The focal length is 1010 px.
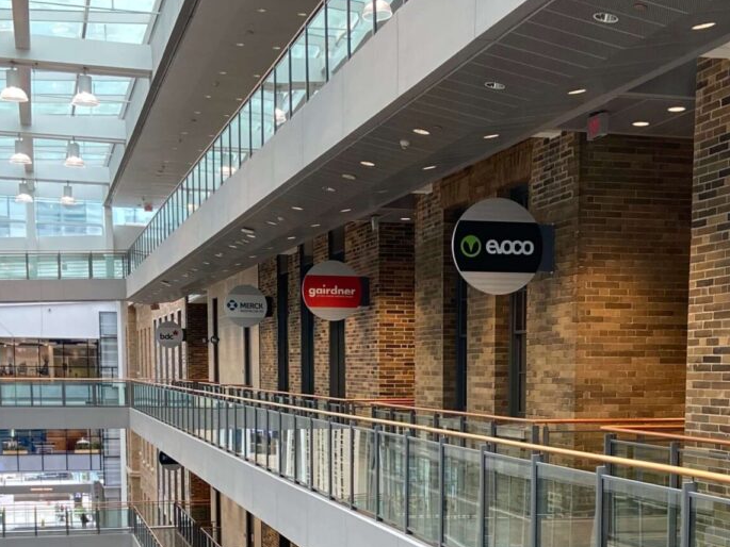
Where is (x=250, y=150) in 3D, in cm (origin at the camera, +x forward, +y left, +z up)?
(1411, 155, 169)

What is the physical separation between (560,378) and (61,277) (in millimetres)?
24720

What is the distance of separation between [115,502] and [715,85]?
41.1 m

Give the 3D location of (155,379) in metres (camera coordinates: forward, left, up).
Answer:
(39.28, 7.92, -4.04)

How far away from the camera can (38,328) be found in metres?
47.5

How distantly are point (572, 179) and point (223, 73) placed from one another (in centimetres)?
908

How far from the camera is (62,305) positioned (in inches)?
1868

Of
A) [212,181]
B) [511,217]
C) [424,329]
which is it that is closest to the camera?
[511,217]

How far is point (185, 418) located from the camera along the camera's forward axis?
19.8 m

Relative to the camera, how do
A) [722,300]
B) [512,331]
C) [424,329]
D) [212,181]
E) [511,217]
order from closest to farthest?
[722,300], [511,217], [512,331], [424,329], [212,181]

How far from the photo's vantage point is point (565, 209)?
34.3 feet

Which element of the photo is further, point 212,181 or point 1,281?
point 1,281

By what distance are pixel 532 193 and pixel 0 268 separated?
24165 millimetres

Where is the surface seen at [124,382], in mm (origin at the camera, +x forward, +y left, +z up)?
(29101, 6714, -3077)

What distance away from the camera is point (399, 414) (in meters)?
11.4

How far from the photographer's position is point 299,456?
1137cm

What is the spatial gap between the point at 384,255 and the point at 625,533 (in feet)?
38.8

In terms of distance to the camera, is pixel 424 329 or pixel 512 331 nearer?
pixel 512 331

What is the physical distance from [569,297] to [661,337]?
1.10 m

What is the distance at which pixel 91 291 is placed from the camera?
32.5 metres

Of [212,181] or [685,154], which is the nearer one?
[685,154]

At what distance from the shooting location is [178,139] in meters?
23.8

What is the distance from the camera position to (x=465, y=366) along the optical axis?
14230mm
